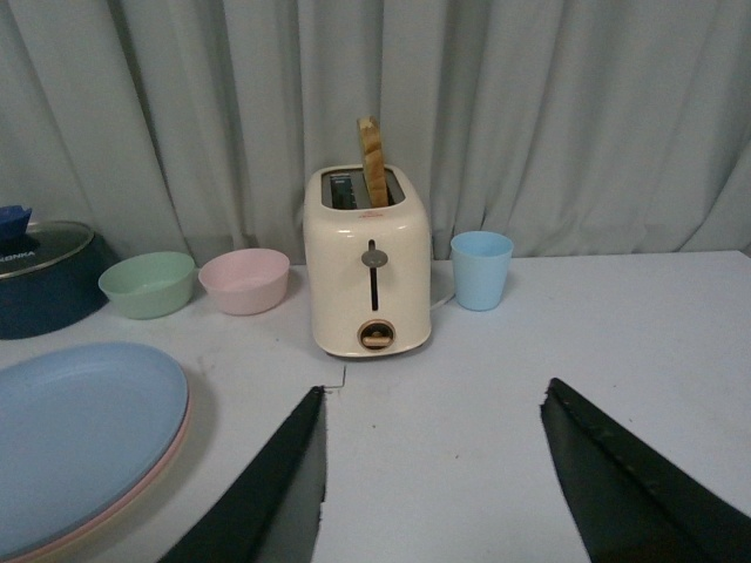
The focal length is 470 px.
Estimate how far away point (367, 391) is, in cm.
47.0
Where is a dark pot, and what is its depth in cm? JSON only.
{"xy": [53, 266], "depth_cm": 55.4}
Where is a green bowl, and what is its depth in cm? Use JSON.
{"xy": [153, 275], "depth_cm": 66.0}
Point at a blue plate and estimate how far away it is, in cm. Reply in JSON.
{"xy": [92, 413], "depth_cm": 44.5}
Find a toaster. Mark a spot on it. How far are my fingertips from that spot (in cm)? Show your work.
Where the fingertips would meet: at (412, 392), depth: about 10.0 cm
Toaster: at (366, 251), depth: about 43.6 cm
Forward = object depth - fingertip depth = 43.6 - 10.0 = 33.6 cm
Right of the fingertips: about -1.7 cm
Down from the fingertips: about -5.6 cm
Distance = sqrt(forward^2 + right^2 + down^2) = sqrt(33.6^2 + (-1.7)^2 + (-5.6)^2) = 34.1 cm
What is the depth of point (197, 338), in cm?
56.1
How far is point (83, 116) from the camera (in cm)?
56.3
